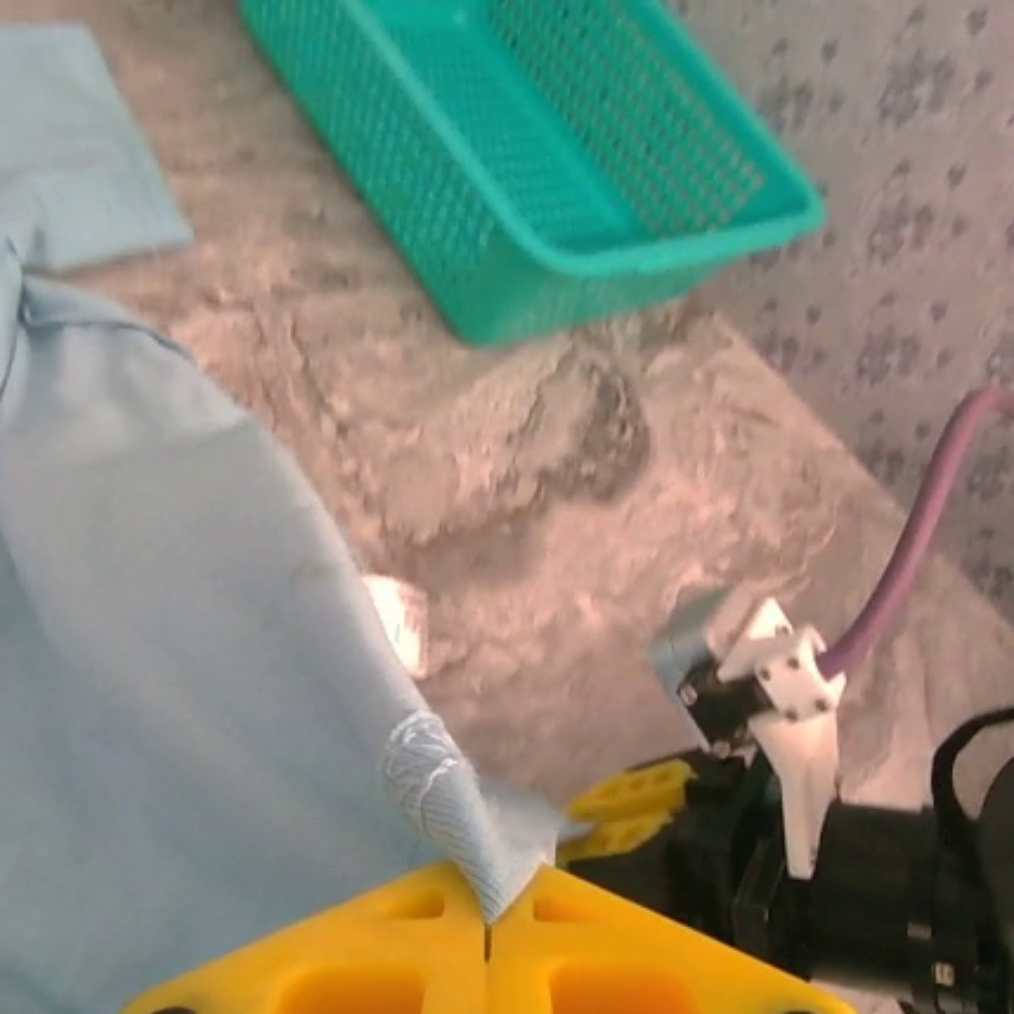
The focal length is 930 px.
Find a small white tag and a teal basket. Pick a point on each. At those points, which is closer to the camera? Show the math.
Small white tag: pixel (400, 603), depth ≈ 42.3 cm
Teal basket: pixel (551, 154), depth ≈ 65.4 cm
Compare the depths: 42.3 < 65.4
Closer: small white tag
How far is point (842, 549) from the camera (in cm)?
58.3
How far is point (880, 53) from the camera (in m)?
0.58
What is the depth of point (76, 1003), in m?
0.27
